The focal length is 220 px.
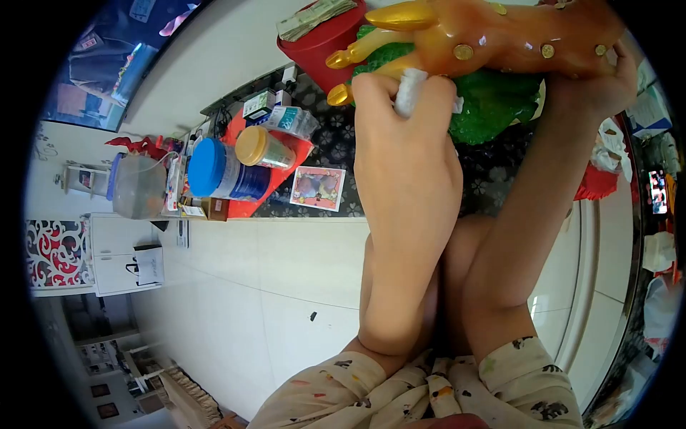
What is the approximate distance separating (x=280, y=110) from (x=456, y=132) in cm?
40.2

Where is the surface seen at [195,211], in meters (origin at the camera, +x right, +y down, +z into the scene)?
(-0.463, -0.034, 0.498)

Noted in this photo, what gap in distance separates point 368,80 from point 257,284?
3.924 ft

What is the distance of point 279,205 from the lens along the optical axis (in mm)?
499

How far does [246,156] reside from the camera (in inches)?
14.46

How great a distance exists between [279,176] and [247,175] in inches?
3.38

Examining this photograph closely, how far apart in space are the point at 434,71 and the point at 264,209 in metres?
0.502

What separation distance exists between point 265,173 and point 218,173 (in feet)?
0.431

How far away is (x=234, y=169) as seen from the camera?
1.283 feet

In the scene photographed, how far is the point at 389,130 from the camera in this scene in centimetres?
11.3

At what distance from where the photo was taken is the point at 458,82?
124 millimetres

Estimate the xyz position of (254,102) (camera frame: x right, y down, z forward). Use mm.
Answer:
(-257, -298, 435)

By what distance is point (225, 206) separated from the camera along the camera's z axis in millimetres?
559

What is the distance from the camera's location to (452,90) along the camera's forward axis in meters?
0.102

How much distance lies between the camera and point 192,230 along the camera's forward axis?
1.340 meters

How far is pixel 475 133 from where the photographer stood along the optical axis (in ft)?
0.458

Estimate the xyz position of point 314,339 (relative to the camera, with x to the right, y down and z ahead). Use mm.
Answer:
(-208, 549, 920)
